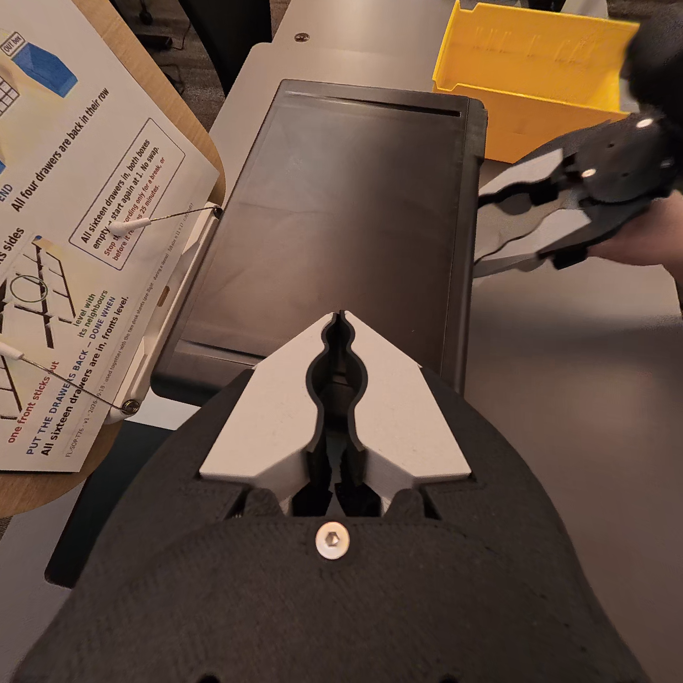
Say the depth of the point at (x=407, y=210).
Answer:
approximately 18.1 cm
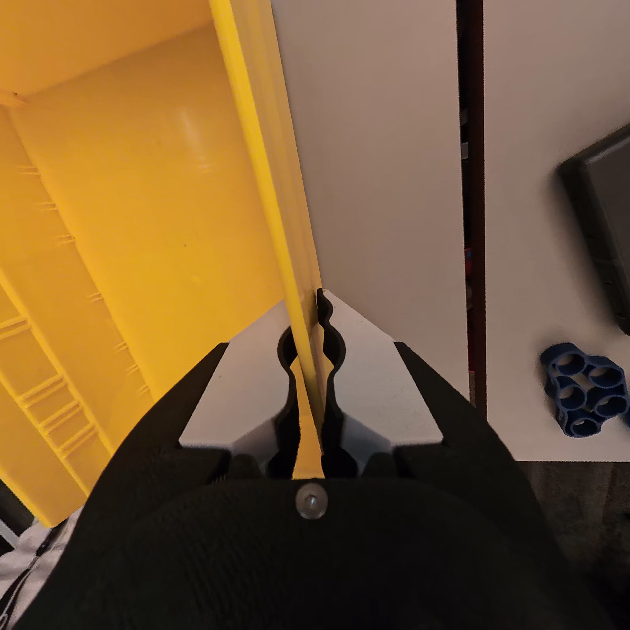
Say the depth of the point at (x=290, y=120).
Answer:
approximately 13.7 cm
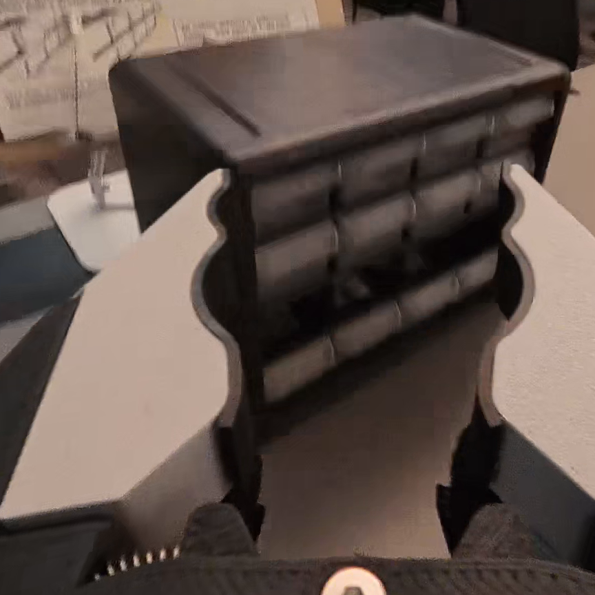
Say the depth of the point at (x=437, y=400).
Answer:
approximately 40.9 cm
